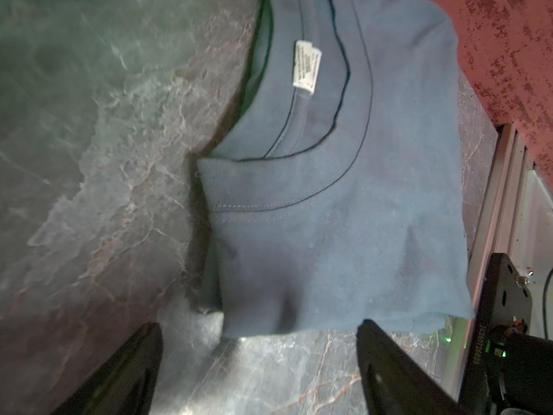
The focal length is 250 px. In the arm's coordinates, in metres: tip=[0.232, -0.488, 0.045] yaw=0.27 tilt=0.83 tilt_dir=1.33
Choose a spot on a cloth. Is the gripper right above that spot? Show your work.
Cloth: at (330, 176)
Going straight down, the gripper lands at: (245, 325)
Gap right in the picture ≈ 0.050 m
Gap up in the picture ≈ 0.067 m
Picture right, in the arm's axes = (cos(yaw), sin(yaw)) = (cos(0.27), sin(0.27)) = (0.964, 0.267)
Picture up, in the arm's axes = (-sin(yaw), cos(yaw)) = (-0.267, 0.964)
Move = gap right × picture right + gap up × picture up = 0.050 × (0.964, 0.267) + 0.067 × (-0.267, 0.964) = (0.030, 0.078) m
Goal = tip + move = (0.232, -0.488) + (0.030, 0.078) = (0.262, -0.410) m
Distance to move = √(0.030² + 0.078²) = 0.084 m
Lined up (within 0.02 m)? 0.084 ≥ 0.02, so no
